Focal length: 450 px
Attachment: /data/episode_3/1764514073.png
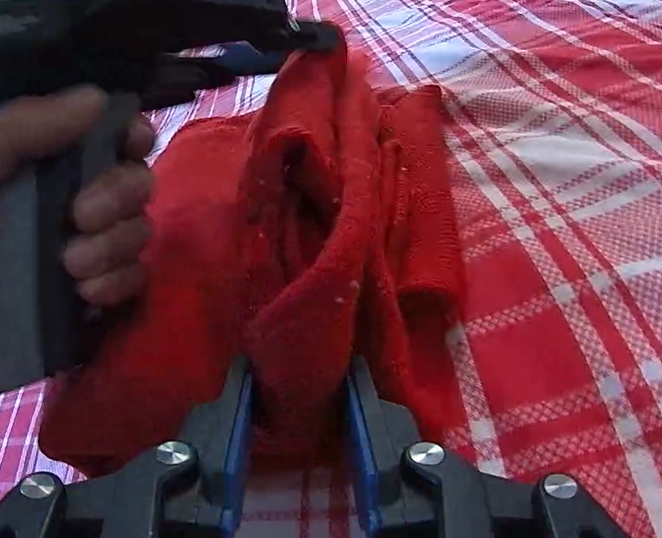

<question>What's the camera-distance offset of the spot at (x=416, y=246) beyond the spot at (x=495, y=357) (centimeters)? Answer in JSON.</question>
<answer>{"answer_cm": 3.5}</answer>
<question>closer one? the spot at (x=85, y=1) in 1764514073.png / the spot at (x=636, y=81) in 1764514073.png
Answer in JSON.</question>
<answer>{"answer": "spot at (x=85, y=1) in 1764514073.png"}</answer>
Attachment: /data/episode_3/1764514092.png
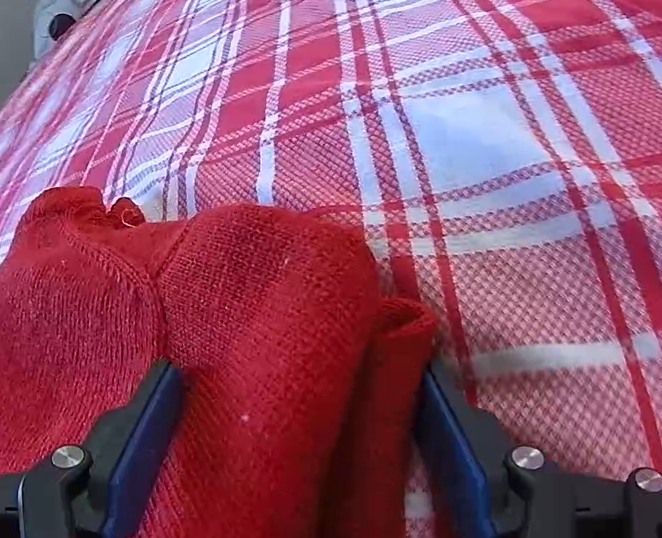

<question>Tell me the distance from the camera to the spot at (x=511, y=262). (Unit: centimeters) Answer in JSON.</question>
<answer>{"answer_cm": 11.8}</answer>
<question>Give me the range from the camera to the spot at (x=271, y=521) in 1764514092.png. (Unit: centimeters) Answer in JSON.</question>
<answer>{"answer_cm": 8.1}</answer>
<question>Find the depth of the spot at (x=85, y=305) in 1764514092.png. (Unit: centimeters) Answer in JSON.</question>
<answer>{"answer_cm": 13.5}</answer>
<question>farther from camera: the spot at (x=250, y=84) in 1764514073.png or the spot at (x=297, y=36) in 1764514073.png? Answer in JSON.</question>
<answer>{"answer": "spot at (x=250, y=84) in 1764514073.png"}</answer>
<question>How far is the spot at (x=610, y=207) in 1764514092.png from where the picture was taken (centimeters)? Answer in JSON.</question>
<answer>{"answer_cm": 11.1}</answer>
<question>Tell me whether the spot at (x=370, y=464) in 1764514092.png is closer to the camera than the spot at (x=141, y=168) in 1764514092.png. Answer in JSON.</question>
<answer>{"answer": true}</answer>
